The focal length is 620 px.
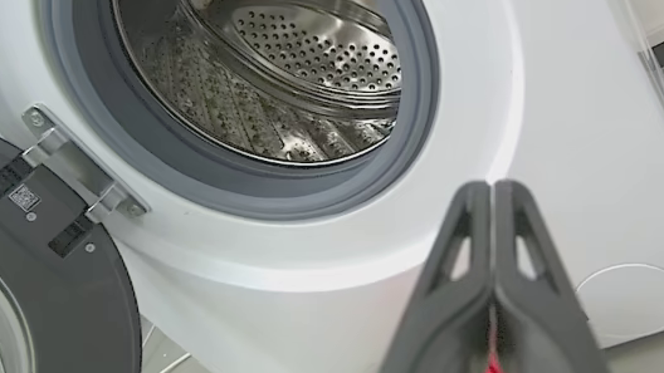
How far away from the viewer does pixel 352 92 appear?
3.193 feet

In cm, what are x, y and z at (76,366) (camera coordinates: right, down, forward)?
(-22.9, 16.4, 64.4)

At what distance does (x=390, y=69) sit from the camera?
92.6 cm

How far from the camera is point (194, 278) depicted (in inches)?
28.19

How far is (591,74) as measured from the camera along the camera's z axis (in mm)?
452

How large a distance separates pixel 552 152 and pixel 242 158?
0.35m

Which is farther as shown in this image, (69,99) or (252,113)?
(252,113)

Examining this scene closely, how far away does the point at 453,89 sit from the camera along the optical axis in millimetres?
514

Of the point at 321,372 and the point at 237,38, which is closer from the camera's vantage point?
the point at 321,372

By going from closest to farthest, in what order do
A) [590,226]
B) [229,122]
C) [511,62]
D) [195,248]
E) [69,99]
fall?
[511,62], [590,226], [69,99], [195,248], [229,122]

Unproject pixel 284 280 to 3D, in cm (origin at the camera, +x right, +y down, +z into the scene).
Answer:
(-4.7, 9.9, 69.5)

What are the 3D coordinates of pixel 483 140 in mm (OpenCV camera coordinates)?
(131, -42, 533)

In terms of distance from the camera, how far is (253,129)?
36.78 inches

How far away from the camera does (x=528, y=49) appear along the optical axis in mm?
453

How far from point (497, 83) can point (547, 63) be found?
0.05 meters

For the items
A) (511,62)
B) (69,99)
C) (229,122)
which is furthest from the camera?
(229,122)

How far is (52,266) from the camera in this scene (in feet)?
2.09

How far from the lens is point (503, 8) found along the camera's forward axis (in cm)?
45.7

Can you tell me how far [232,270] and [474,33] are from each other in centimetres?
37.8

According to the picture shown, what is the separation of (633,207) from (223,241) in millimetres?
418

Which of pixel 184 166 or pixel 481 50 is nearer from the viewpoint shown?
pixel 481 50

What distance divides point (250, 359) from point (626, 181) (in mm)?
494

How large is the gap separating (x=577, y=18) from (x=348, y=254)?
0.34m
